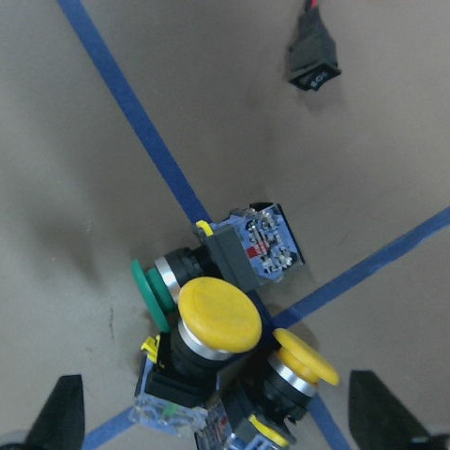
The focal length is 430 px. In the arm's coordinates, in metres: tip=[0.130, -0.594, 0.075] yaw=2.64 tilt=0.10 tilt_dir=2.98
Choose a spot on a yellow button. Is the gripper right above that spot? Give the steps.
Yellow button: pixel (218, 313)
Spot straight below the gripper: (203, 358)
Offset right in the image ≈ 0.007 m
Offset up in the image ≈ 0.019 m
Image right, in the arm's axes = (cos(yaw), sin(yaw)) = (cos(2.64), sin(2.64)) = (-0.877, 0.481)
Image up, in the arm's axes = (-sin(yaw), cos(yaw)) = (-0.481, -0.877)
Move = offset right × image right + offset up × image up = 0.007 × (-0.877, 0.481) + 0.019 × (-0.481, -0.877) = (-0.015, -0.013) m
Goal = tip + move = (0.130, -0.594) + (-0.015, -0.013) = (0.115, -0.607) m
Length of the move = √((-0.015)² + (-0.013)²) = 0.01985 m
Lined up (within 0.02 m)? 0.01985 < 0.02, so yes
